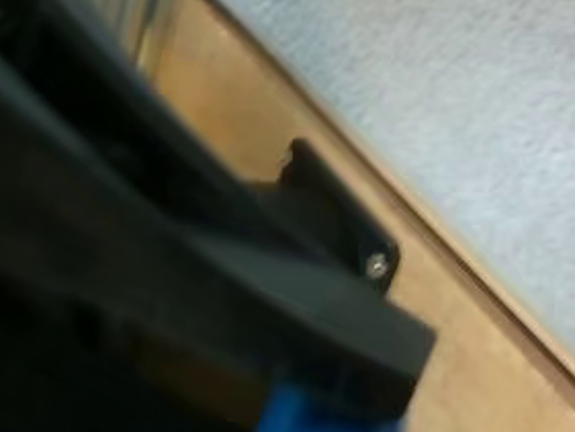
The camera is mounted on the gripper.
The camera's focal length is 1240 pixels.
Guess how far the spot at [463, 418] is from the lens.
~38.6 centimeters
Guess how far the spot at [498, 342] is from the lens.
~37.4 centimeters
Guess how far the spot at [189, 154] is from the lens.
~16.1 centimeters
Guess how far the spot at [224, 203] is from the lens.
~15.8 centimeters
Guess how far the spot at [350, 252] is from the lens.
~43.0 centimeters
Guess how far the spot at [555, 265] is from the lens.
~35.4 centimeters
